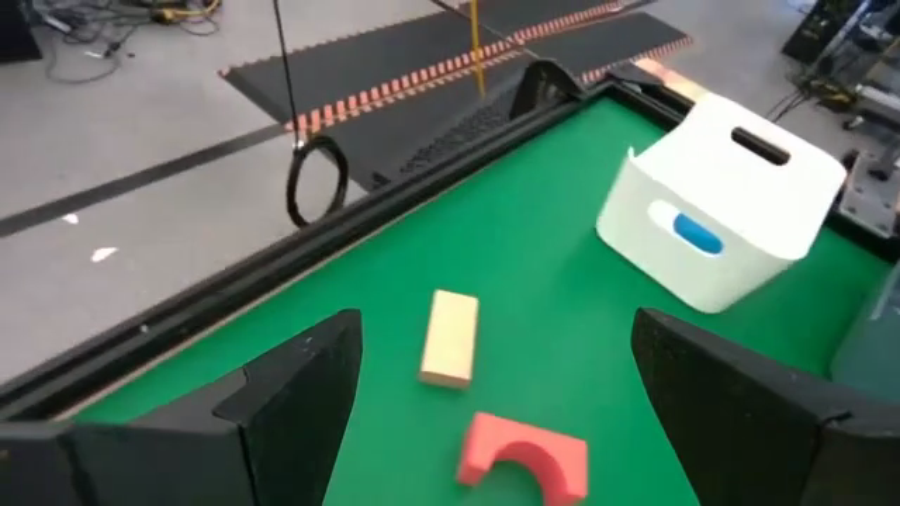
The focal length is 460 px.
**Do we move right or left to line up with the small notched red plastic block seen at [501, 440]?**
right

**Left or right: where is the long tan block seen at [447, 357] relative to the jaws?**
left

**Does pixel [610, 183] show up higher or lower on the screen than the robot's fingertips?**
higher

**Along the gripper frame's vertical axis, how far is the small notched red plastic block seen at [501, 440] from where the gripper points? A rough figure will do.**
down 4 in

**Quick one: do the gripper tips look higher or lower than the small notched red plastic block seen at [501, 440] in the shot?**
higher

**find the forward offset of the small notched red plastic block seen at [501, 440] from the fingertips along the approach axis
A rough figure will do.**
approximately 3 in

